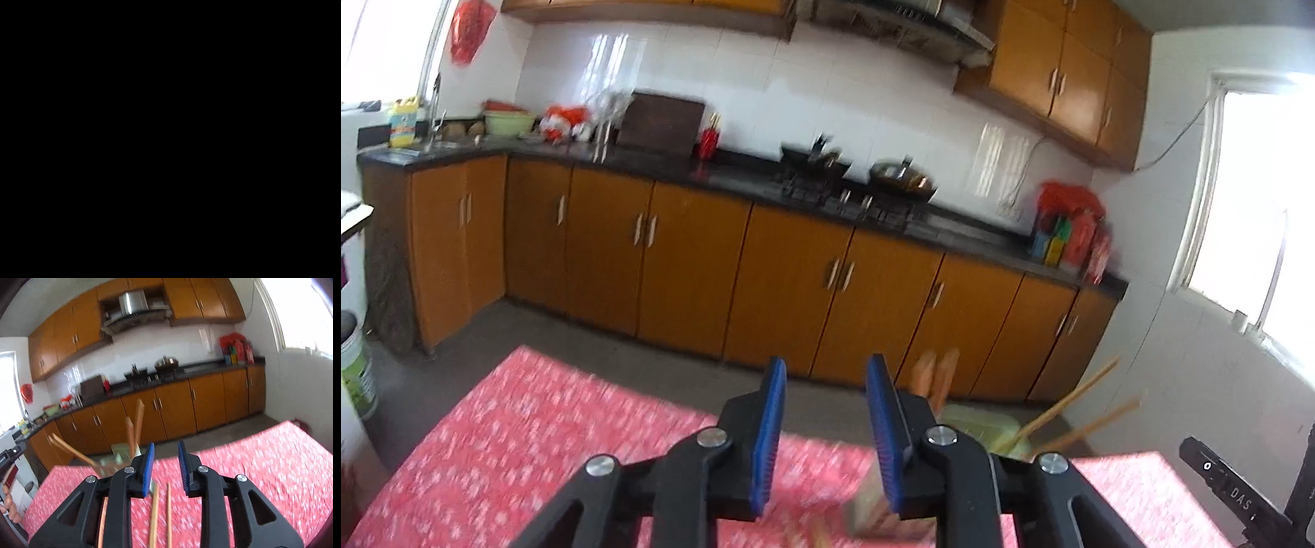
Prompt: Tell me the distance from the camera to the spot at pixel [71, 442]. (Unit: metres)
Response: About 1.51 m.

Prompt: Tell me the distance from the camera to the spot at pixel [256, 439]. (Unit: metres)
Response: About 0.41 m.

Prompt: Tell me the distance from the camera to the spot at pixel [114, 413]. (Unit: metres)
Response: About 1.41 m.

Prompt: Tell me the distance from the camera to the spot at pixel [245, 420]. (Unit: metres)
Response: About 1.63 m.

